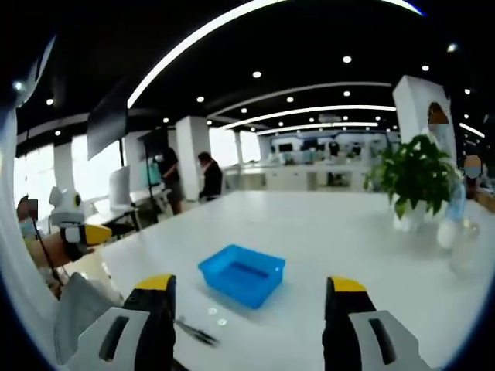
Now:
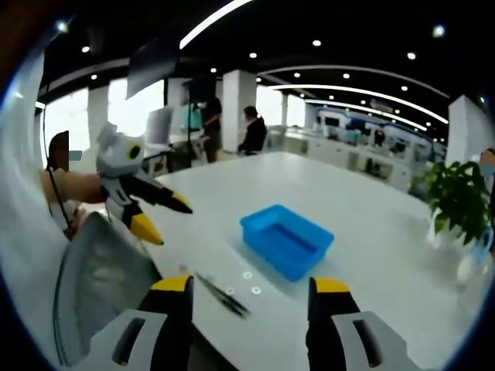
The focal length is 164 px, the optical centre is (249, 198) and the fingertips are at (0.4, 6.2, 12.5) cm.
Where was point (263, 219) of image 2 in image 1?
[219, 261]
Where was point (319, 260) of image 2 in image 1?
[277, 283]
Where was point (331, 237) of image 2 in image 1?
[283, 262]
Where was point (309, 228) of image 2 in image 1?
[261, 259]
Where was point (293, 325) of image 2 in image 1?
[262, 346]
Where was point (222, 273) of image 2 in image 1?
[190, 313]
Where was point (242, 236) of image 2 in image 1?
[204, 279]
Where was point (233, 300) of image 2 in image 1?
[203, 334]
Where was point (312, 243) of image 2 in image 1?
[265, 272]
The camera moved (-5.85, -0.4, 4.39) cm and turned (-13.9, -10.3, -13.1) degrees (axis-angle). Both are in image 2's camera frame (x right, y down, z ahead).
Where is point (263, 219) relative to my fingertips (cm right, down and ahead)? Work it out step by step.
Match in image 1: (219, 261)
Lens distortion: too large to triangulate
Depth ≈ 38.5 cm
Right of the camera ≈ 3.3 cm
Down from the camera ≈ 5.1 cm
From the fingertips = (right, down, depth) - fingertips = (3.3, 5.1, 38.5) - (0.4, 6.2, 12.5) = (2.9, -1.1, 26.0) cm
Between the fingers? no
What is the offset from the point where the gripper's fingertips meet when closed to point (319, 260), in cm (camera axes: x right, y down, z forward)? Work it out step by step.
Match in image 1: (277, 283)
Lens distortion: too large to triangulate
Depth ≈ 29.5 cm
Right of the camera ≈ 14.1 cm
Down from the camera ≈ 12.5 cm
From the fingertips = (right, down, depth) - fingertips = (14.1, 12.5, 29.5) - (0.4, 6.2, 12.5) = (13.7, 6.3, 17.0) cm
Between the fingers? no
